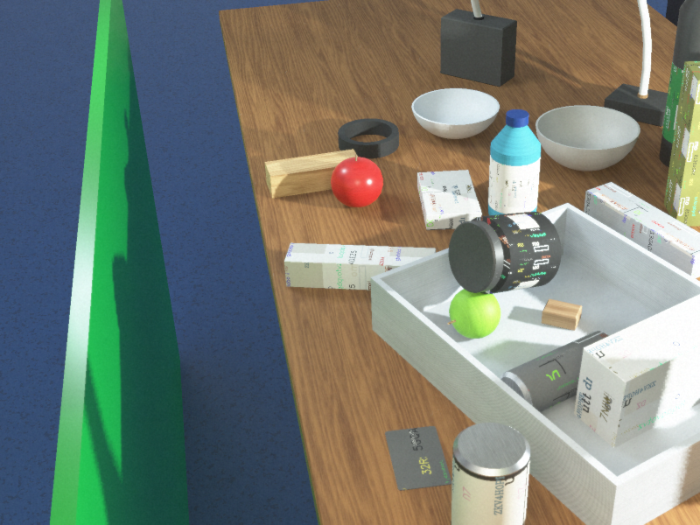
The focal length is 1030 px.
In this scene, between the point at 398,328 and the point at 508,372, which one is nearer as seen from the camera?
the point at 508,372

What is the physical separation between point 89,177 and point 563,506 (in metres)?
0.698

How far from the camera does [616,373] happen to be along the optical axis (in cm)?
100.4

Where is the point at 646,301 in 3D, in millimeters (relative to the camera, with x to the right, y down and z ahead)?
(356, 47, 1239)

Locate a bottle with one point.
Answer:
(514, 167)

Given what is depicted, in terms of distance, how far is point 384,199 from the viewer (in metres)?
1.497

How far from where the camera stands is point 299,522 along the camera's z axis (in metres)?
2.207

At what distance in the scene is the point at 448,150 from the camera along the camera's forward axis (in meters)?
1.623

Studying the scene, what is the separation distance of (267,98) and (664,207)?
72.5 cm

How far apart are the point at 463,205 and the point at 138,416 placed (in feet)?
1.744

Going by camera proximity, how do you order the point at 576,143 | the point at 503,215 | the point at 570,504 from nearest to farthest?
the point at 570,504
the point at 503,215
the point at 576,143

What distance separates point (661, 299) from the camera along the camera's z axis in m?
1.214

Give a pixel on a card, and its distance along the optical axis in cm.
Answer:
(417, 458), 104.7 cm

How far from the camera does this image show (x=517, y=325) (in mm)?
1226

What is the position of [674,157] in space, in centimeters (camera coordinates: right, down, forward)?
(44.0, -14.3, 140.0)

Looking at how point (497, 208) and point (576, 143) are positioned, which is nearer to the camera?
point (497, 208)

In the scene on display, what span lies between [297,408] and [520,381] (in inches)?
9.70

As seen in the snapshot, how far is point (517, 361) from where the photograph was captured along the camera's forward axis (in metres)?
1.168

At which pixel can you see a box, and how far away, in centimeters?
(447, 199), 144.3 centimeters

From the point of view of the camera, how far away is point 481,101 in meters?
1.698
